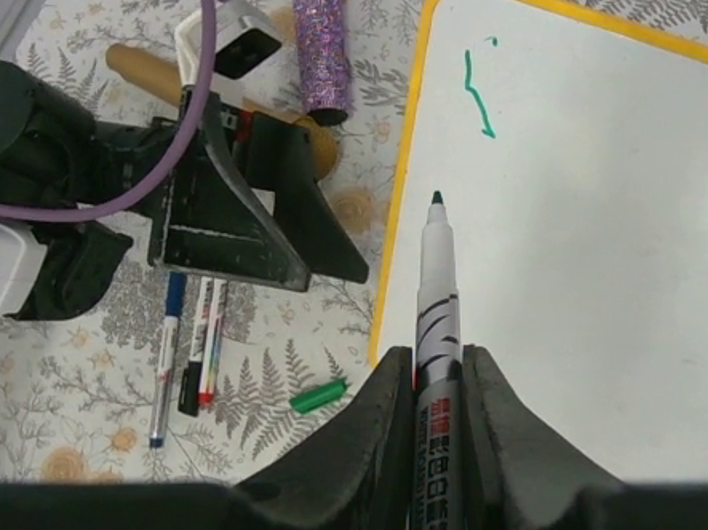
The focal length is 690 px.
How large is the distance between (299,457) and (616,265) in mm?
287

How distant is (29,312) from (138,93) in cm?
25.8

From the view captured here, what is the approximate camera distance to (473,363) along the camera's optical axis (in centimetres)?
12.9

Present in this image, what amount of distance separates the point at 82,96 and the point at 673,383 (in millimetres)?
553

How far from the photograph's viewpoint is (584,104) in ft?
1.015

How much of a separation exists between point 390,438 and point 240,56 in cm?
38.2

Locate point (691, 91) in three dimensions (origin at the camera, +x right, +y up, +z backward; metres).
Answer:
(0.144, 0.074, -0.280)

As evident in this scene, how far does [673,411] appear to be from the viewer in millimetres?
360

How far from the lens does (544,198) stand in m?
0.343

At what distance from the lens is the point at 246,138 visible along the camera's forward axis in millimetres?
454

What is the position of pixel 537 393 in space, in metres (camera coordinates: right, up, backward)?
(0.112, -0.078, -0.407)

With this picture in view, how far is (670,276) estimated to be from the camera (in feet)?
1.066

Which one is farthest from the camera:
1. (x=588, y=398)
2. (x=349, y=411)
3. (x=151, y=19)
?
(x=151, y=19)

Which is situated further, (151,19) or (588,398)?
(151,19)

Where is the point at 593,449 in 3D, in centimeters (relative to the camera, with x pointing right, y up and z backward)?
(14.6, -11.3, -40.5)

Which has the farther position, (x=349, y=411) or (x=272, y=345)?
(x=272, y=345)

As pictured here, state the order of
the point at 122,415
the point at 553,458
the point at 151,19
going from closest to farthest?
1. the point at 553,458
2. the point at 122,415
3. the point at 151,19

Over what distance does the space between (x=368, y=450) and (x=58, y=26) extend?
69.8 centimetres

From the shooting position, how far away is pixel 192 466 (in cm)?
53.4

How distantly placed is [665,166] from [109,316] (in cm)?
45.2

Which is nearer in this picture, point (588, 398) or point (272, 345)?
point (588, 398)

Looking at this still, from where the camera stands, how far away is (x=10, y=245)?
0.412 metres

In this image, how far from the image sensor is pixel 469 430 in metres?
0.101
